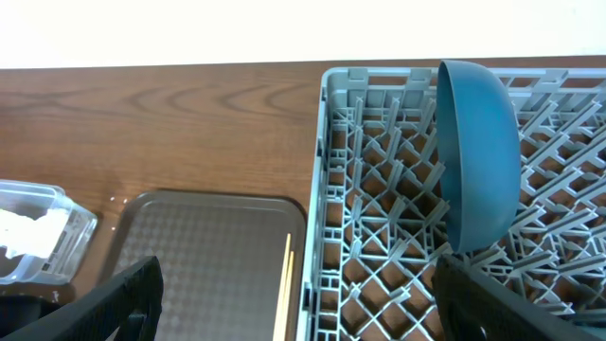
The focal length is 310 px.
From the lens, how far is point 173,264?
0.458 metres

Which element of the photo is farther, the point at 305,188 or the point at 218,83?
the point at 218,83

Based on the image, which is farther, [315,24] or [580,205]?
[315,24]

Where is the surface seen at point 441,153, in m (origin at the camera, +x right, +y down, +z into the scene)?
(0.182, -0.019, 0.395)

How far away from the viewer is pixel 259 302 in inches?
16.49

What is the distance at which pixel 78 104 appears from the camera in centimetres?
64.4

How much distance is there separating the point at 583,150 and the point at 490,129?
0.335m

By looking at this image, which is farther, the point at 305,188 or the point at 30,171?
the point at 30,171

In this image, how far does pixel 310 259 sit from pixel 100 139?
1.619ft

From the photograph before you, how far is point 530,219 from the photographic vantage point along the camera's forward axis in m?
0.399

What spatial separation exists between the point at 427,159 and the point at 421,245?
0.137 metres

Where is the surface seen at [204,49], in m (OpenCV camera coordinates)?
(-0.199, -0.246, 0.634)

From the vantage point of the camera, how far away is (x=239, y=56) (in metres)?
0.641

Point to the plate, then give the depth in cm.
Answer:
(478, 142), 23.5 cm

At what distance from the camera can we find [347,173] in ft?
1.609

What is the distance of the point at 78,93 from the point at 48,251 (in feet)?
1.299

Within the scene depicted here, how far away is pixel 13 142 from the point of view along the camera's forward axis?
2.005ft

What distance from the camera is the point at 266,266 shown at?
1.451 feet
